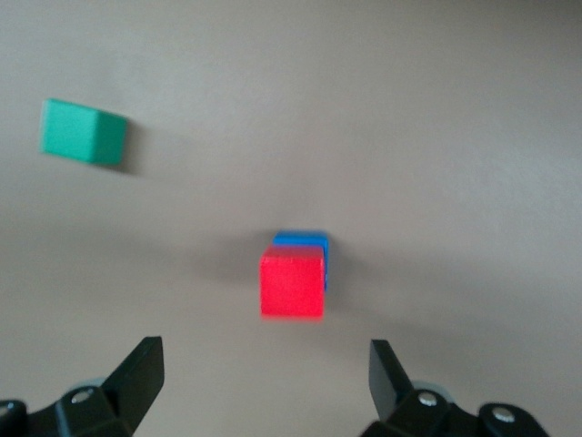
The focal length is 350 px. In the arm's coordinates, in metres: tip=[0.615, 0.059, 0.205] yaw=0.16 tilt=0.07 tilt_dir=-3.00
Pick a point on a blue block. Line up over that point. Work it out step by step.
Blue block: pixel (294, 237)
Spot straight below the gripper: (287, 284)
Gap right in the image ≈ 0.001 m
Gap up in the image ≈ 0.024 m
Image right, in the arm's axes = (cos(yaw), sin(yaw)) = (cos(0.16), sin(0.16)) = (0.987, 0.159)
Image up, in the arm's axes = (-sin(yaw), cos(yaw)) = (-0.159, 0.987)
Move = gap right × image right + gap up × image up = 0.001 × (0.987, 0.159) + 0.024 × (-0.159, 0.987) = (-0.003, 0.024) m
Target = tip + move = (0.615, 0.059) + (-0.003, 0.024) = (0.612, 0.083) m
Length of the move = √((-0.003)² + 0.024²) = 0.024 m
Lined up before moving (within 0.02 m)? 0.024 ≥ 0.02, so no
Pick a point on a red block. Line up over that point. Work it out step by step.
Red block: pixel (292, 270)
Spot straight below the gripper: (287, 284)
Gap right in the image ≈ 0.004 m
Gap up in the image ≈ 0.011 m
Image right, in the arm's axes = (cos(yaw), sin(yaw)) = (cos(0.16), sin(0.16)) = (0.987, 0.159)
Image up, in the arm's axes = (-sin(yaw), cos(yaw)) = (-0.159, 0.987)
Move = gap right × image right + gap up × image up = 0.004 × (0.987, 0.159) + 0.011 × (-0.159, 0.987) = (0.002, 0.011) m
Target = tip + move = (0.615, 0.059) + (0.002, 0.011) = (0.617, 0.070) m
Length of the move = √(0.002² + 0.011²) = 0.011 m
Lined up before moving (within 0.02 m)? 0.011 < 0.02, so yes
